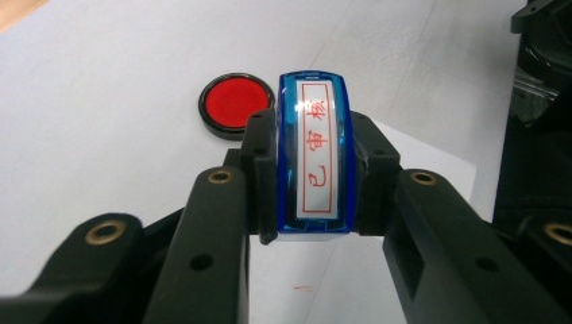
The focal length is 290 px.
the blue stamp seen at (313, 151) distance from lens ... 0.097 m.
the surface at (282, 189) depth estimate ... 0.095 m.
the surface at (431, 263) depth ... 0.061 m.
